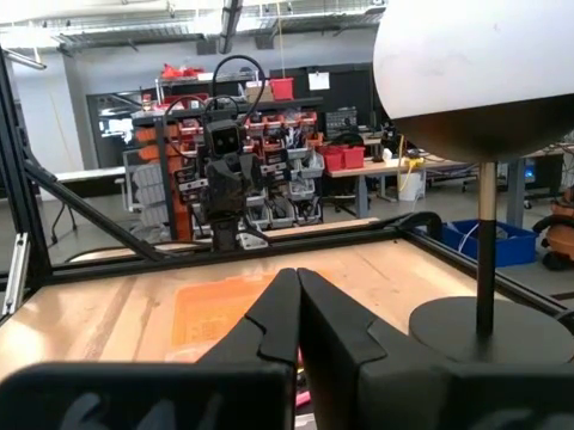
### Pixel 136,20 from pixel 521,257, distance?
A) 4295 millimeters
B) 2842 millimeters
A)

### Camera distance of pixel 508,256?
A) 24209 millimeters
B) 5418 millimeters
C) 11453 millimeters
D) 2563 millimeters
D)

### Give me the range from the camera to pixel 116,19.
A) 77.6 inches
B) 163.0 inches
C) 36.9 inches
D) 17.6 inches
B)

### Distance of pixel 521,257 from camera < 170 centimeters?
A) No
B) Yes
A)

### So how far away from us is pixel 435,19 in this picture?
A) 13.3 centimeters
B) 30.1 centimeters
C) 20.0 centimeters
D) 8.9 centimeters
B)

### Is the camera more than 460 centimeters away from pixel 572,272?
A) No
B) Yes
A)

